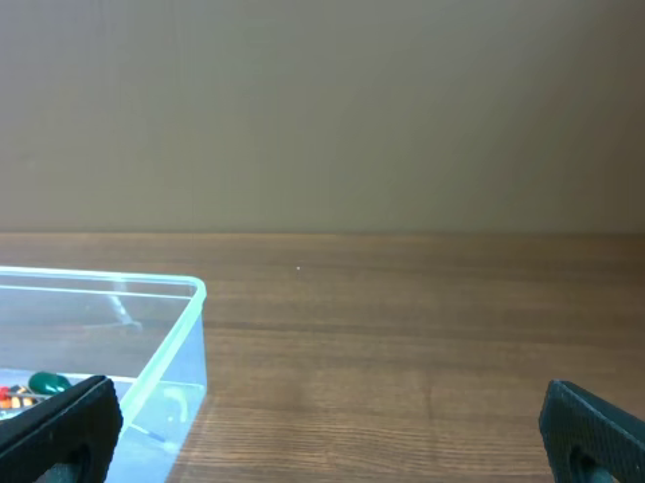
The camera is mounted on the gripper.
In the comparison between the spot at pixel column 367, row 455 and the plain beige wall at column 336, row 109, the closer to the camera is the spot at pixel column 367, row 455.
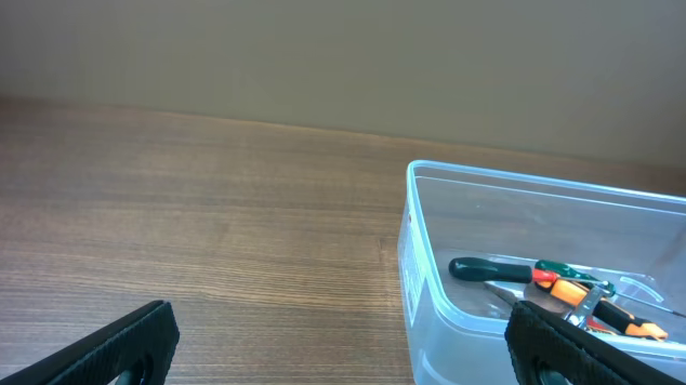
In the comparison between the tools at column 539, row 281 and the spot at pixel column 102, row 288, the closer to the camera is the spot at pixel column 102, row 288.
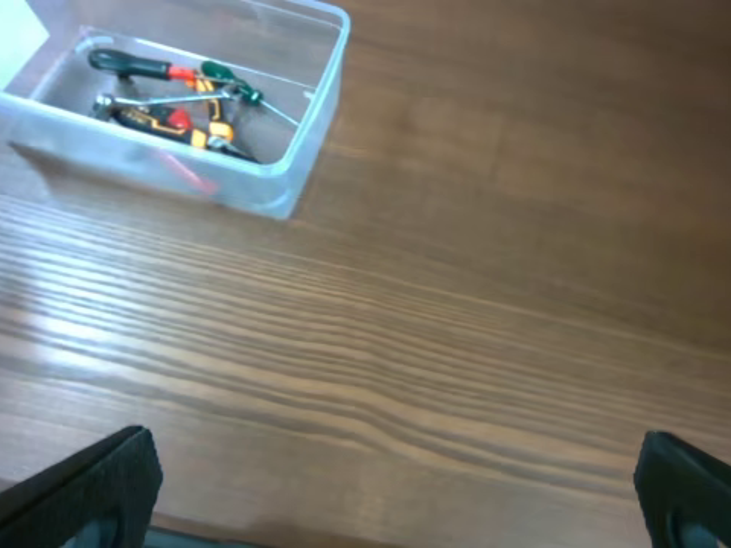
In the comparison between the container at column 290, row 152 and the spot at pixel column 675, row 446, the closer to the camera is the spot at pixel column 675, row 446.
